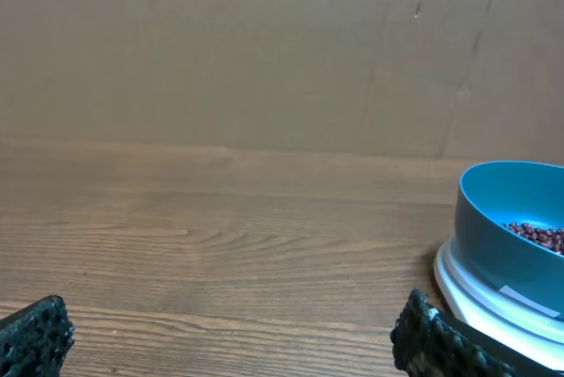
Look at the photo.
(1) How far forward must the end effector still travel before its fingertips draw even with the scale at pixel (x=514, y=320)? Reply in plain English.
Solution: The scale: 12.5cm.
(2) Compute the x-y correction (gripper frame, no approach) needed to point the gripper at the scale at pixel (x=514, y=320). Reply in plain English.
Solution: Move 21.3cm right and 13.4cm down.
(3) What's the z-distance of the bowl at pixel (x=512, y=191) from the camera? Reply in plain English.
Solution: About 35.0cm from the camera.
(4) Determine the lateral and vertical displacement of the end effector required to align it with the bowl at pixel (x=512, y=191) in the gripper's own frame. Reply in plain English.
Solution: Shift 27.8cm right and 8.1cm down.
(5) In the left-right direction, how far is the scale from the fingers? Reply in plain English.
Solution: That's 21.3cm right.
